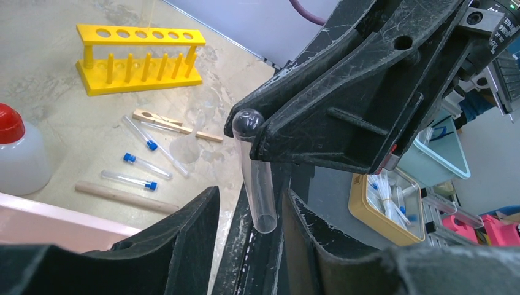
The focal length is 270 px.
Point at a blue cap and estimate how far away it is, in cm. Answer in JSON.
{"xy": [150, 185], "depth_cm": 43.6}
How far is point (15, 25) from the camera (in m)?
0.48
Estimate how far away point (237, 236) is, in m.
0.47
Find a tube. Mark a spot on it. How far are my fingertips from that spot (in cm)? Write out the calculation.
Where the fingertips would meet: pixel (250, 192), depth ≈ 14.8 cm
Tube: pixel (248, 120), depth ≈ 9.6 cm
Ahead = object depth − fingertip depth = 9.6 − 14.8 = -5.2 cm
Right of the fingertips ≈ 0.2 cm
Down from the fingertips ≈ -3.5 cm
Total distance = √(ahead² + right² + down²) = √((-5.2)² + 0.2² + (-3.5)²) = 6.3 cm
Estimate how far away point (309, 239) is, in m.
0.08
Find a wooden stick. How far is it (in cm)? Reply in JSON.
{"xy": [85, 187], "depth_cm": 38.7}
